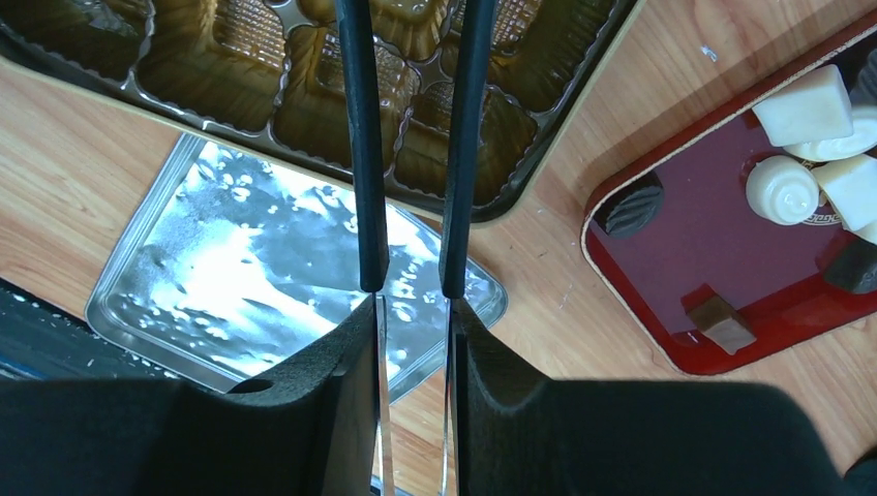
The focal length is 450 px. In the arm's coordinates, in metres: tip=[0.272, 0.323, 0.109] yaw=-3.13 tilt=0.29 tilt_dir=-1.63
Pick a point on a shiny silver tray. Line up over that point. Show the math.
Shiny silver tray: at (227, 286)
Where the gripper would land: (419, 191)
Gap right in the picture ≈ -0.112 m
Gap up in the picture ≈ -0.060 m
Picture right, in the arm's axes = (cos(yaw), sin(yaw)) = (cos(-3.13), sin(-3.13)) = (-1.000, -0.012)
Picture up, in the arm's axes = (-sin(yaw), cos(yaw)) = (0.012, -1.000)
Move = gap right · picture right + gap up · picture up = -0.112 · (-1.000, -0.012) + (-0.060) · (0.012, -1.000) = (0.111, 0.061) m
Goal = tip + move = (0.272, 0.323) + (0.111, 0.061) = (0.383, 0.384) m
Length of the move = √(0.111² + 0.061²) = 0.127 m
Lined up already (within 0.02 m)? 0.127 ≥ 0.02, so no
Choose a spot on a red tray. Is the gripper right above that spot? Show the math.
Red tray: at (707, 248)
Where the gripper would land: (419, 191)
Gap right in the picture ≈ 0.157 m
Gap up in the picture ≈ -0.037 m
Picture right, in the arm's axes = (cos(yaw), sin(yaw)) = (cos(-3.13), sin(-3.13)) = (-1.000, -0.012)
Picture up, in the arm's axes = (-sin(yaw), cos(yaw)) = (0.012, -1.000)
Move = gap right · picture right + gap up · picture up = 0.157 · (-1.000, -0.012) + (-0.037) · (0.012, -1.000) = (-0.157, 0.035) m
Goal = tip + move = (0.272, 0.323) + (-0.157, 0.035) = (0.115, 0.358) m
Length of the move = √((-0.157)² + 0.035²) = 0.161 m
Lined up (within 0.02 m)? 0.161 ≥ 0.02, so no
